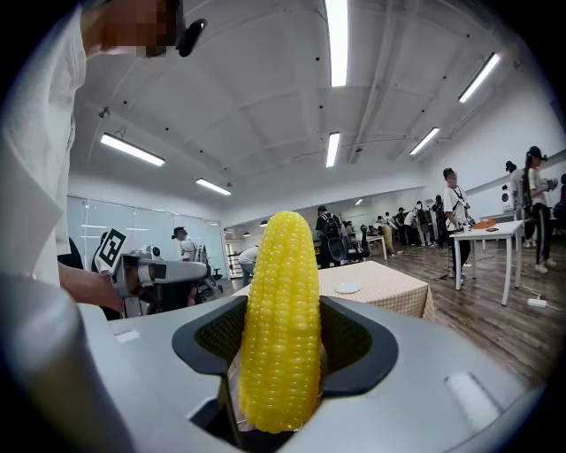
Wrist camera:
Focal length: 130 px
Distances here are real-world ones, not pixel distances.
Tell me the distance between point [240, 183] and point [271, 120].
Around 2.72 metres.

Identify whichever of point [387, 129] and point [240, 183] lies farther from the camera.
That's point [240, 183].

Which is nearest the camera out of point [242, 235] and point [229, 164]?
It's point [229, 164].

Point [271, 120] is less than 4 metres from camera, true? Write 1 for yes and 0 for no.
1

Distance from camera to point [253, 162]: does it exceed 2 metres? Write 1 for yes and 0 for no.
1

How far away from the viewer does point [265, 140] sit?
It's 3.05 metres away.

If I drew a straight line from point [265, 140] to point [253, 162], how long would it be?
Just about 0.93 metres.

